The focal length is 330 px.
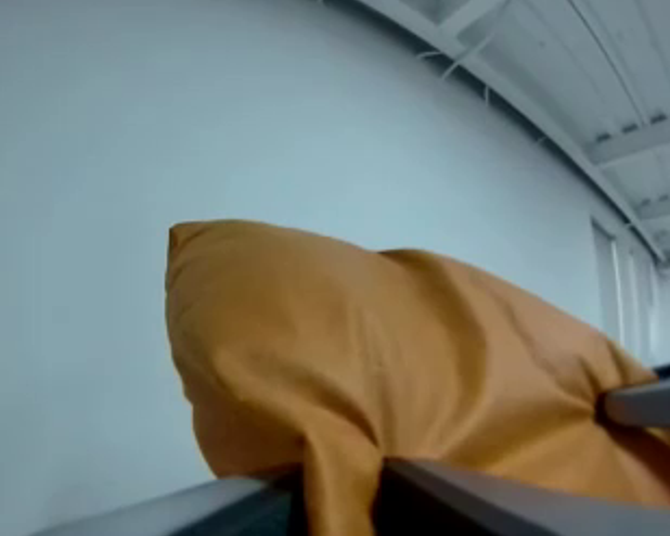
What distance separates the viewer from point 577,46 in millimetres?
1440

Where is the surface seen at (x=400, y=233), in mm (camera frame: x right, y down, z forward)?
(239, -130, 1197)

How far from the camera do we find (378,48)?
1351 millimetres

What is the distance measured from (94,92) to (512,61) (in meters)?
2.062

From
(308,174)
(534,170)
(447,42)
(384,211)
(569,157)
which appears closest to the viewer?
(308,174)

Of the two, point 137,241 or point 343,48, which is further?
point 343,48

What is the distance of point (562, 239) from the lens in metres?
2.047

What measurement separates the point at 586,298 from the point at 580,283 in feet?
0.568

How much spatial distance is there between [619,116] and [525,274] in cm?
162.9

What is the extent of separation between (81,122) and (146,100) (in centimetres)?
18.6

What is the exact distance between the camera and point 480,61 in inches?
57.98

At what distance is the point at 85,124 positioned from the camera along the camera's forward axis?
0.711 m

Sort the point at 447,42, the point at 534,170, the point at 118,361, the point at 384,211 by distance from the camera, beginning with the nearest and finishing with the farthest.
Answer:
the point at 118,361, the point at 384,211, the point at 447,42, the point at 534,170

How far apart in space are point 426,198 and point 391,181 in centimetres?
18.6

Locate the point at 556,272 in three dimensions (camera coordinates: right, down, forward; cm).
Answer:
(143.6, 0.3, 189.5)

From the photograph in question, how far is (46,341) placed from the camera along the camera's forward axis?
0.588m

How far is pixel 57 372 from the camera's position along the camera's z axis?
587mm

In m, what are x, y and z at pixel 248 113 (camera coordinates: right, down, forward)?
(-0.266, -0.479, 0.964)

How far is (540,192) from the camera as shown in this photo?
1968 mm

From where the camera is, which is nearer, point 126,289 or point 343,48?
point 126,289

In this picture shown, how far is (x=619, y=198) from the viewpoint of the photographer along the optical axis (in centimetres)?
272.5

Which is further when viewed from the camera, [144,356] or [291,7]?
[291,7]

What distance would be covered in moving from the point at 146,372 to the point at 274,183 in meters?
0.628
